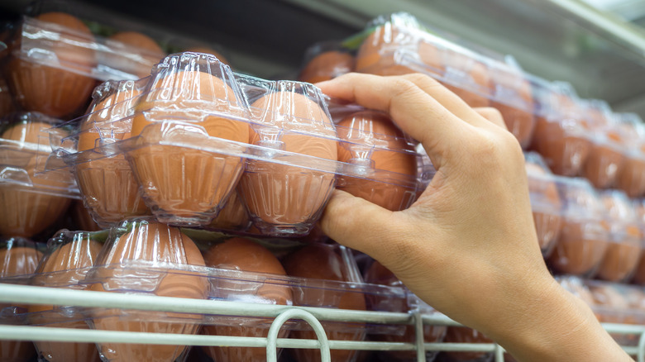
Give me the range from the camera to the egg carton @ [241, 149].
Roughly 315 millimetres from the viewpoint.
